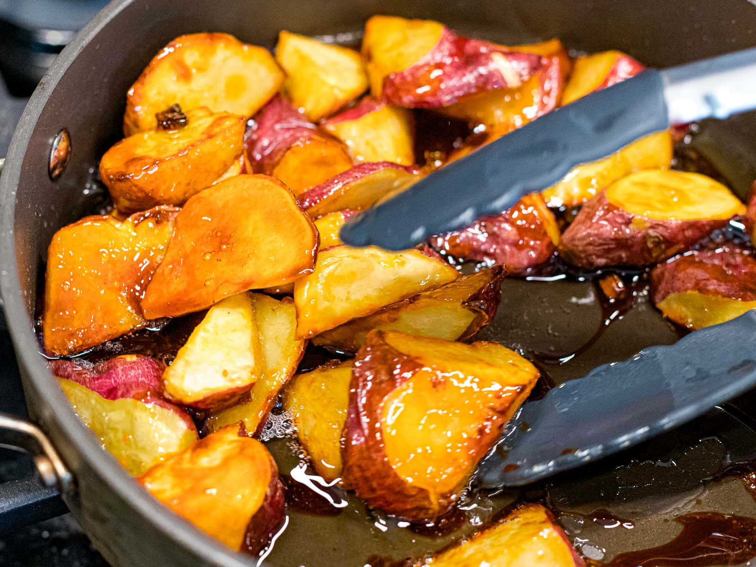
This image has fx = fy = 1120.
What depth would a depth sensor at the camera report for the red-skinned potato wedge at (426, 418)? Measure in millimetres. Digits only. 260
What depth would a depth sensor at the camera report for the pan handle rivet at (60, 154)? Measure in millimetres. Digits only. 298
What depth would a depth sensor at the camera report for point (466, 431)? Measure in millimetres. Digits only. 260
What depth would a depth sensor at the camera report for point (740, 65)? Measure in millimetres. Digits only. 236
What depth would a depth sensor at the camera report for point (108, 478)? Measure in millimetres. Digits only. 230
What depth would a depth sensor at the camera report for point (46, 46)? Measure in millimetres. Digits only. 361
